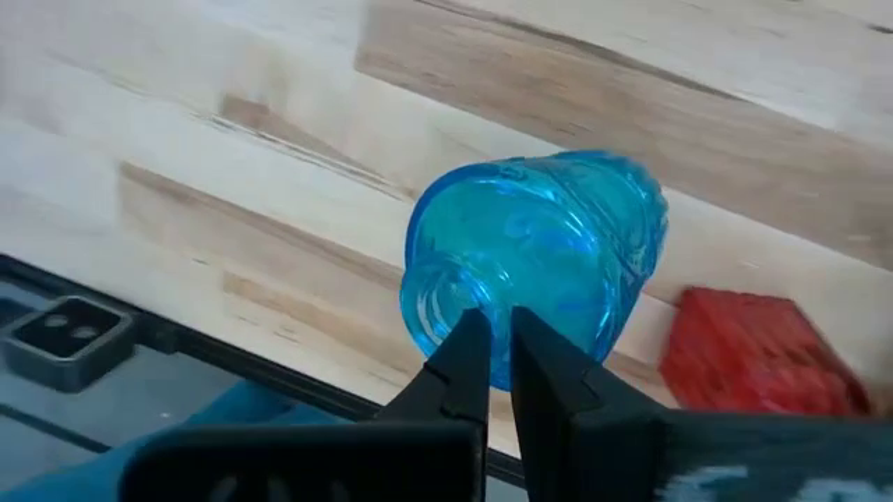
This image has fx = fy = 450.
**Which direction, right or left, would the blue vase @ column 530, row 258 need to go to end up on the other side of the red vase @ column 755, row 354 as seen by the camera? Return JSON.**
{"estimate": "right"}

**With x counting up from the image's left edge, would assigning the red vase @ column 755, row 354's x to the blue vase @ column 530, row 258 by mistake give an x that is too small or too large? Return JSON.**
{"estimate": "too large"}

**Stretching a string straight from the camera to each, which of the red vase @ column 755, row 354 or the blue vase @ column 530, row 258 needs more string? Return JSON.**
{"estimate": "the red vase"}

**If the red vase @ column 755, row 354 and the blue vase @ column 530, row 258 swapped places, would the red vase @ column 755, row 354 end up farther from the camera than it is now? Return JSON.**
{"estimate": "no"}

